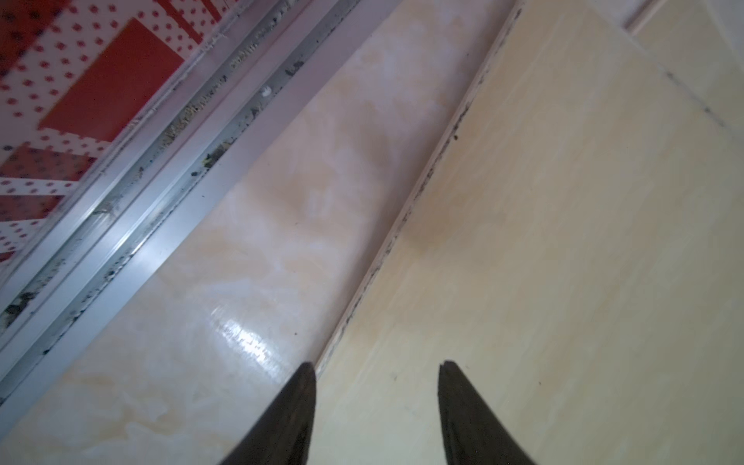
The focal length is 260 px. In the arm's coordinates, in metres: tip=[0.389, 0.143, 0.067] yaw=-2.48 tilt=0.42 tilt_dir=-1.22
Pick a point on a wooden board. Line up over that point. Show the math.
Wooden board: pixel (556, 270)
Spot straight below the gripper: (363, 320)
Error right in the picture ≈ 0.112 m
Error up in the picture ≈ 0.025 m
Picture right, in the arm's axes = (cos(yaw), sin(yaw)) = (cos(-2.48), sin(-2.48)) = (-0.789, -0.614)
Picture up, in the arm's axes = (-sin(yaw), cos(yaw)) = (0.614, -0.789)
Move = error right × picture right + error up × picture up = 0.112 × (-0.789, -0.614) + 0.025 × (0.614, -0.789) = (-0.073, -0.088) m
New position = tip + move = (0.389, 0.143) + (-0.073, -0.088) = (0.316, 0.055) m
Length of the move = √((-0.073)² + (-0.088)²) = 0.114 m
Lined up before the move (within 0.02 m)? 0.114 ≥ 0.02, so no
